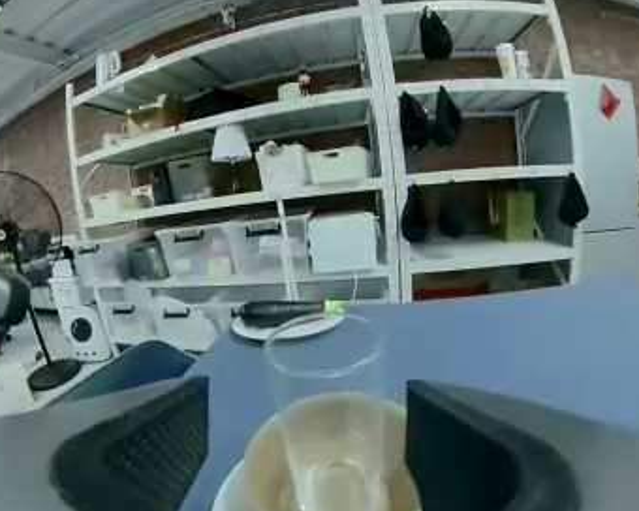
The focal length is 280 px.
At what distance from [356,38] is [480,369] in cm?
169.4

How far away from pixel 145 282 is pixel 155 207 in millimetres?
438

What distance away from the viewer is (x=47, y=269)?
1.858 metres

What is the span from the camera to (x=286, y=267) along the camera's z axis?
1.200m

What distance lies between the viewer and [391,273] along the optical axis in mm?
1356

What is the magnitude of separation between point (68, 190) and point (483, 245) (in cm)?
346.1

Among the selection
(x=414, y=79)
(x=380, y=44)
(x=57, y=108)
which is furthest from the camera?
(x=57, y=108)

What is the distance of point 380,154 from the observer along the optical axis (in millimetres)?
1228

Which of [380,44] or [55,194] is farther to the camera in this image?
[55,194]

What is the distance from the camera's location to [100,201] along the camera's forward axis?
1479 millimetres

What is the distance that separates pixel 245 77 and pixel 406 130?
1207mm

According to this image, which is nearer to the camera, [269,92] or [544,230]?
[544,230]

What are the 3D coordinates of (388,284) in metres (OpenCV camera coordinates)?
(0.337, 0.145, 1.379)

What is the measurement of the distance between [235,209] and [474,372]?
6.066ft

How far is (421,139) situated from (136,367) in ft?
4.193

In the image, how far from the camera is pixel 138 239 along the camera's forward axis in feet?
4.944

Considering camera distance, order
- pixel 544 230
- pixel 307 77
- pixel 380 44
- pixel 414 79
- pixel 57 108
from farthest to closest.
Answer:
pixel 57 108 → pixel 414 79 → pixel 544 230 → pixel 307 77 → pixel 380 44

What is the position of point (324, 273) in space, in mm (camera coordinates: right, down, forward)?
(22, 86, 1341)

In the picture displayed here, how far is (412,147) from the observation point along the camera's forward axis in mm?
1199

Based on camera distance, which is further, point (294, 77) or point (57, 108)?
point (57, 108)

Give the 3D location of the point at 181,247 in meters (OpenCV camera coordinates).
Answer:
(-0.729, -0.039, 1.400)

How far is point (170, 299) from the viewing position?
4.782ft

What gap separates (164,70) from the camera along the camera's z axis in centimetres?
127.2
